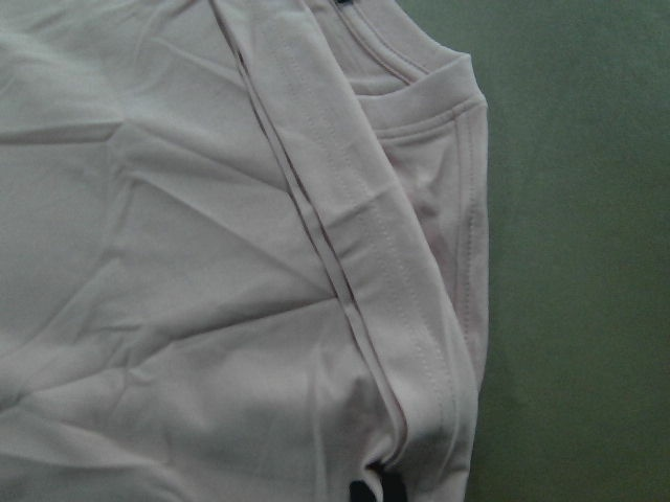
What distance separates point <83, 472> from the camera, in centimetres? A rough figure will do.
16
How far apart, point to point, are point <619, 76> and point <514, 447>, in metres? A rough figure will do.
0.15
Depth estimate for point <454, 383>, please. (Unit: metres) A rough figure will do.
0.16
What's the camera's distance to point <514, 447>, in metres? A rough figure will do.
0.16
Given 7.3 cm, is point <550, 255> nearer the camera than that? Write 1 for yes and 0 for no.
0
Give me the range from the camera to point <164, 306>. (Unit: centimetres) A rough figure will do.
17
